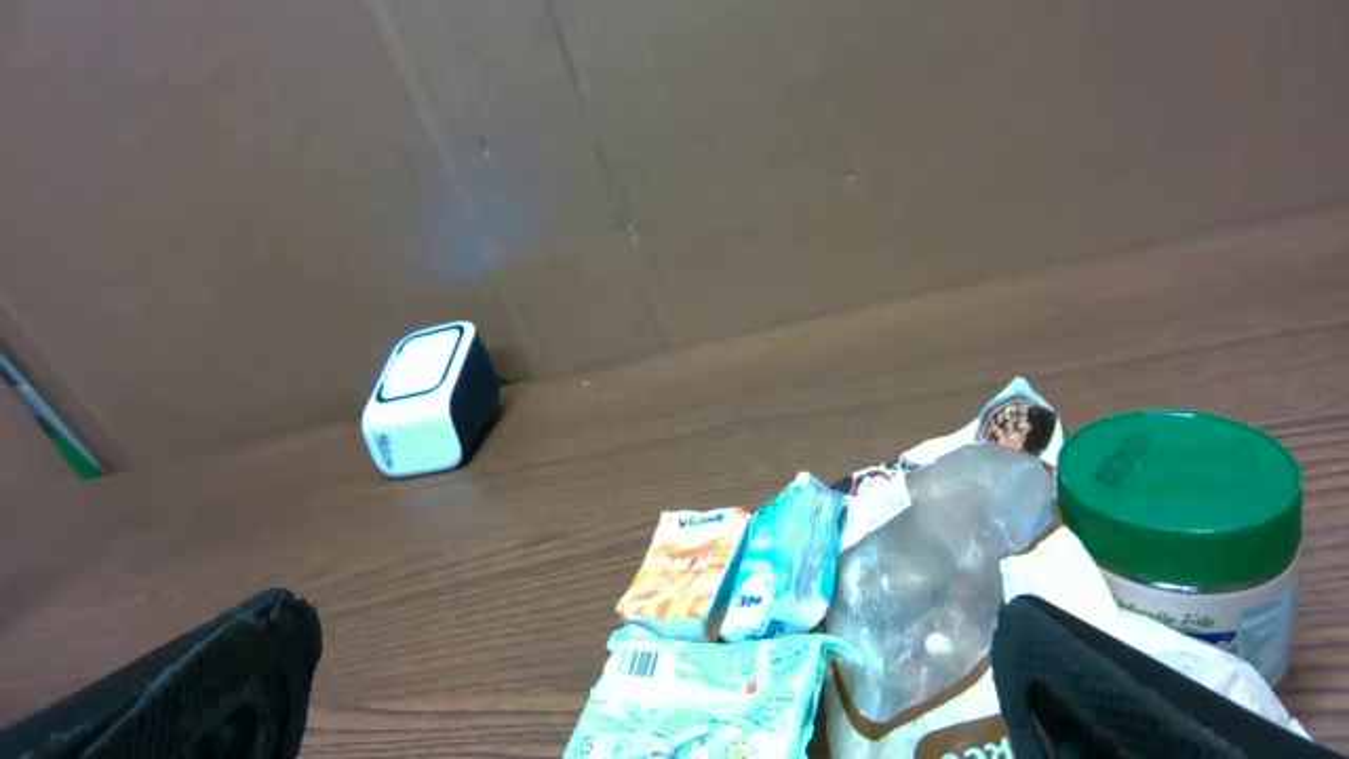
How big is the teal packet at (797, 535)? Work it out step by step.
True span ≈ 7.5 cm
Endpoints: (769, 636), (813, 480)
Span in pixels = √((813 - 769)² + (636 - 480)²) = 162 px
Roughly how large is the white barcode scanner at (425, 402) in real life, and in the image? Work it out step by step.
True span ≈ 12.2 cm
Endpoints: (362, 424), (496, 379)
Span in pixels = √((496 - 362)² + (424 - 379)²) = 141 px
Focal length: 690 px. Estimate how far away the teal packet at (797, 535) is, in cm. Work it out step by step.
Depth = focal length × true span / span in pixels = 690 × 7.5 / 162 = 31.9 cm
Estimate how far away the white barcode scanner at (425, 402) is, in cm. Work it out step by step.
Depth = focal length × true span / span in pixels = 690 × 12.2 / 141 = 59.7 cm
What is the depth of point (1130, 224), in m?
0.531
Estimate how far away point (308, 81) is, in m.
0.596
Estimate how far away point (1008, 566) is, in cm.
23.9
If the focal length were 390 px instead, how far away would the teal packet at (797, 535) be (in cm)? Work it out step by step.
Depth = focal length × true span / span in pixels = 390 × 7.5 / 162 = 18.1 cm
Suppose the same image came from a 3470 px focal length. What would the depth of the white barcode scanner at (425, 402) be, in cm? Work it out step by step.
Depth = focal length × true span / span in pixels = 3470 × 12.2 / 141 = 300.2 cm
